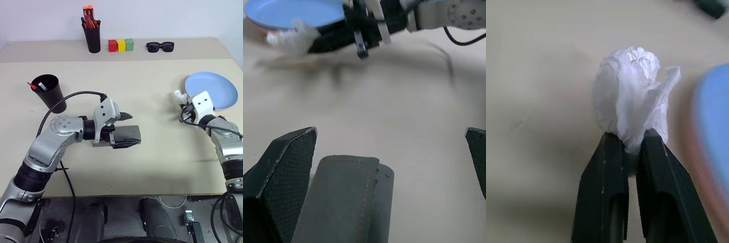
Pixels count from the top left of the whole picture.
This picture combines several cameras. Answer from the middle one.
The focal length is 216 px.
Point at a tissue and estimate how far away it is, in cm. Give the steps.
Position in the image: (290, 37)
Endpoints: (282, 50), (301, 20)
Size in the image = √((301 - 282)² + (50 - 20)²) = 36 px
Real size ≈ 4.9 cm
Distance from the camera = focal length × real size / size in the image = 216 × 4.9 / 36 = 29.4 cm
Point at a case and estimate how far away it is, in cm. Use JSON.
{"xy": [346, 201], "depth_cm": 15.0}
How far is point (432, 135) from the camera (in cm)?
22.8
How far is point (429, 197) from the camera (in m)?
0.182
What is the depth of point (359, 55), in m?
0.271
